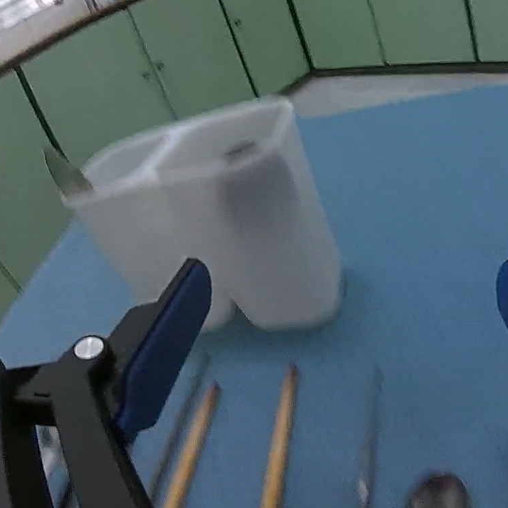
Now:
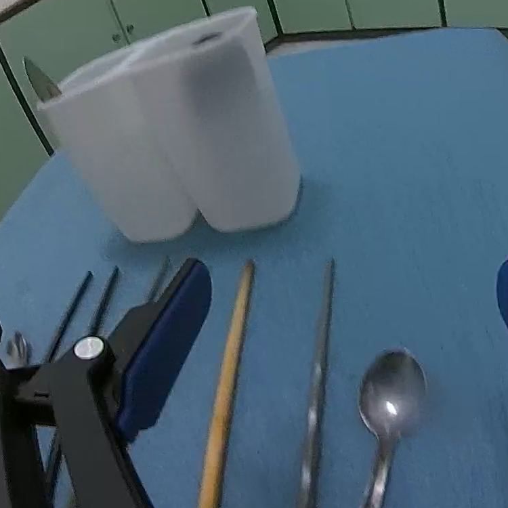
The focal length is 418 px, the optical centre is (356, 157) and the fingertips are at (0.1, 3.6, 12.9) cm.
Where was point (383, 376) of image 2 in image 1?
[428, 497]
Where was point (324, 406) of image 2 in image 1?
out of view
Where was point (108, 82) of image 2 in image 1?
[139, 188]
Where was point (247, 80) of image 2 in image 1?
[286, 190]
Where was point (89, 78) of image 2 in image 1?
[118, 172]
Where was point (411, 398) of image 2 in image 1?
out of view
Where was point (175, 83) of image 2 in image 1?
[211, 195]
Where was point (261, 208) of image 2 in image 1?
[301, 306]
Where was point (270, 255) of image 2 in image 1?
[313, 359]
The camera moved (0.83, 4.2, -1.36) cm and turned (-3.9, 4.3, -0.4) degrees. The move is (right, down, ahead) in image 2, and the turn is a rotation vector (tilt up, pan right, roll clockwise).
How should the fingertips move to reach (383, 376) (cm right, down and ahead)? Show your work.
Match in image 1: (428, 497)
Lens distortion: too large to triangulate
Depth by eye ≈ 15.3 cm
Right of the camera ≈ 1.1 cm
Down from the camera ≈ 8.9 cm
From the fingertips = (right, down, depth) − fingertips = (1.1, 8.9, 15.3) − (0.1, 3.6, 12.9) = (1.0, 5.3, 2.4) cm
Between the fingers? no
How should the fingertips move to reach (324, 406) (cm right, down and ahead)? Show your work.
Match in image 1: out of view, so can't triangulate
Depth by eye ≈ 15.3 cm
Right of the camera ≈ -1.3 cm
Down from the camera ≈ 10.5 cm
From the fingertips = (right, down, depth) − fingertips = (-1.3, 10.5, 15.3) − (0.1, 3.6, 12.9) = (-1.4, 6.9, 2.4) cm
Between the fingers? no
